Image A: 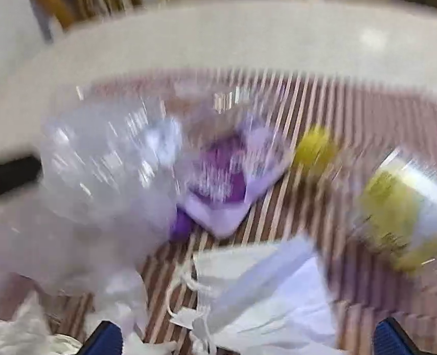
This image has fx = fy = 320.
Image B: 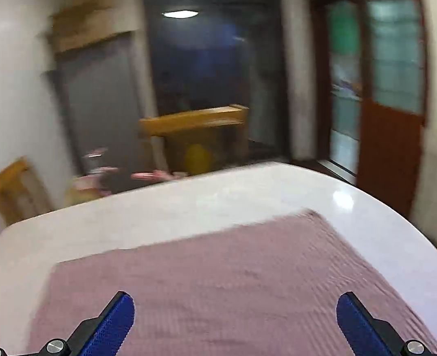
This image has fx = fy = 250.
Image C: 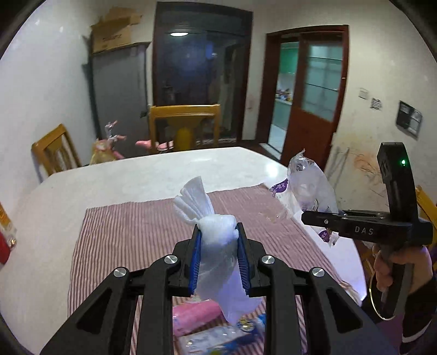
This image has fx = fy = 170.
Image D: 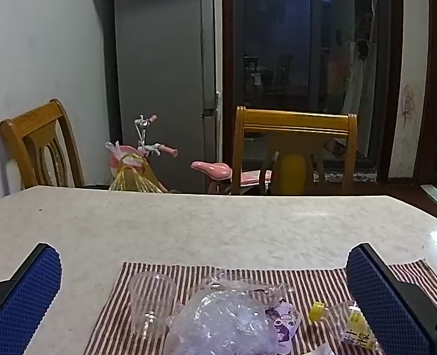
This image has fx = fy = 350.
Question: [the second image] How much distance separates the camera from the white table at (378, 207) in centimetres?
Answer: 53.3 cm

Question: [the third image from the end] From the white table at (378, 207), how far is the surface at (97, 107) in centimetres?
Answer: 185.1 cm

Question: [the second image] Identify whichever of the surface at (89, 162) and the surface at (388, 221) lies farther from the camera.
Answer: the surface at (89, 162)

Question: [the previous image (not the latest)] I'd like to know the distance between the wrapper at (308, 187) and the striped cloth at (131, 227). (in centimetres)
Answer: 41.2 cm

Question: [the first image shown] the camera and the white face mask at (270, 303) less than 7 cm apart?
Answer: nope

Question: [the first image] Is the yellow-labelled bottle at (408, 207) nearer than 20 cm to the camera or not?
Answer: yep

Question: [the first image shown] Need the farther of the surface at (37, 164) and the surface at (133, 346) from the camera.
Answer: the surface at (133, 346)

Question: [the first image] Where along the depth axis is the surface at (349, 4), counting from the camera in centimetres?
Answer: 48.2 cm

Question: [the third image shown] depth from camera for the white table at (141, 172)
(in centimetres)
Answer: 61.3 cm

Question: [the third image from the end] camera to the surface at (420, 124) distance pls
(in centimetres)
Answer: 136.4 cm

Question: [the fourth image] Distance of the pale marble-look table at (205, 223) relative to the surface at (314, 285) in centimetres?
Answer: 31.0 cm

